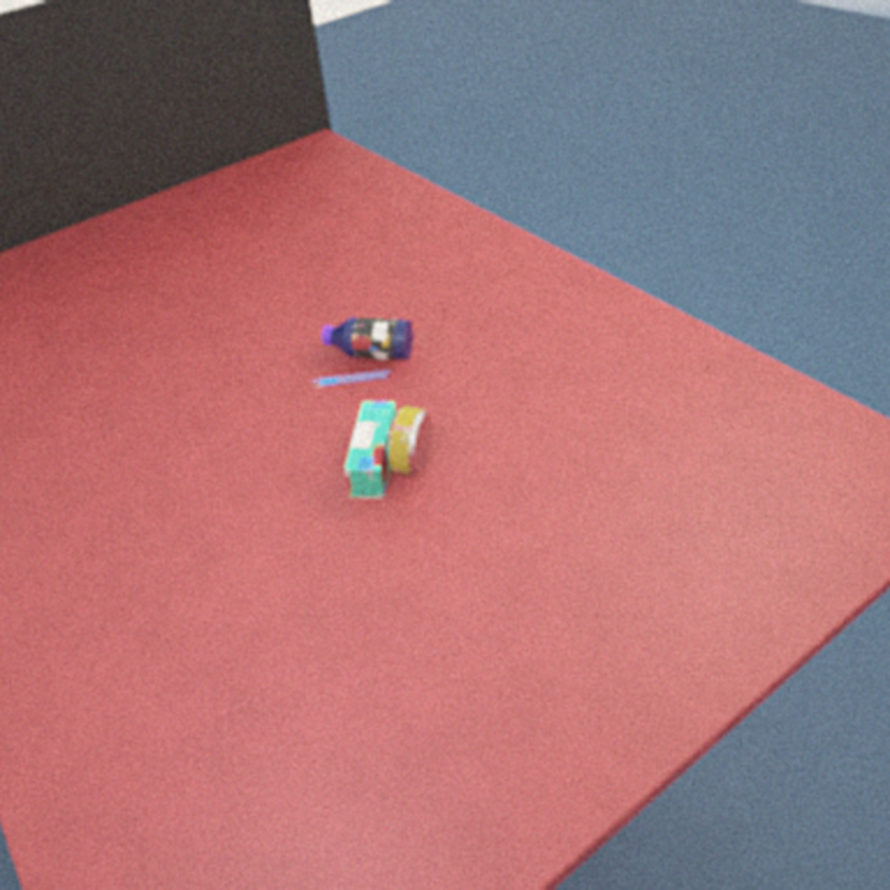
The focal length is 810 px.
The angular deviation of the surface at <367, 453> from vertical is 89°.
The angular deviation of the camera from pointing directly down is 46°.
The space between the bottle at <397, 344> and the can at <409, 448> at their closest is 16 cm.
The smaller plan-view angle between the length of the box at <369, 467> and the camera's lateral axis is 84°.
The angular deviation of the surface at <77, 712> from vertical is 90°.
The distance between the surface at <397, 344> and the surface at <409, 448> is 25 cm.
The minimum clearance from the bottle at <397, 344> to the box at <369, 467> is 14 cm.
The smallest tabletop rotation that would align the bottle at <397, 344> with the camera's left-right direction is 11°.
